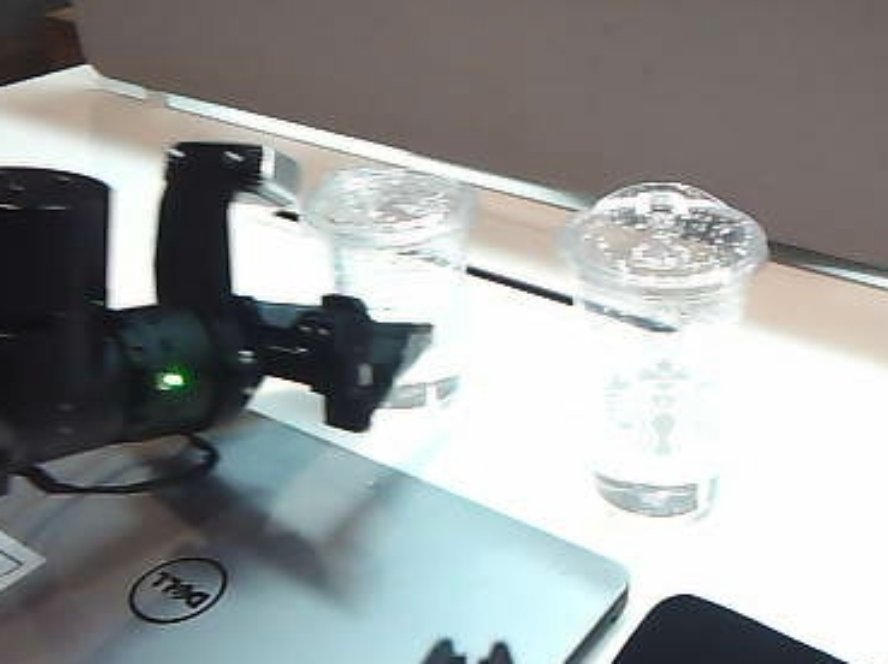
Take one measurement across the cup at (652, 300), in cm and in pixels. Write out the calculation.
True span ≈ 16.1 cm
Endpoints: (610, 502), (677, 184)
Span in the image = √((677 - 610)² + (502 - 184)²) = 325 px
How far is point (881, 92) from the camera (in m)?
0.712
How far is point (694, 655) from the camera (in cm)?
45.4
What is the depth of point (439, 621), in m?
0.460
